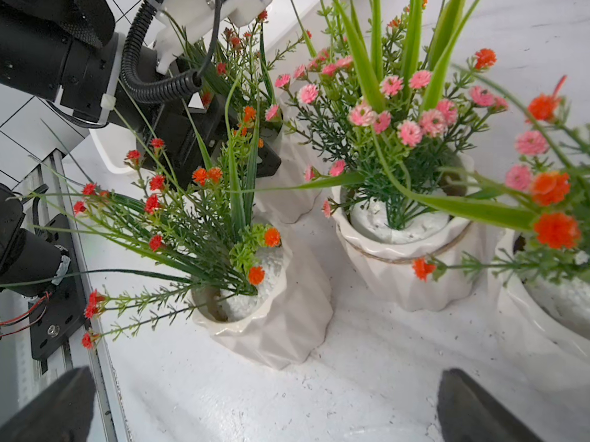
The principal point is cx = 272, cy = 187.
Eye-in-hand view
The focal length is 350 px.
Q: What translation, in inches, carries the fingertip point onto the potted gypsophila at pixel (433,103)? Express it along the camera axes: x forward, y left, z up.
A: (2.1, -2.8, 3.3)
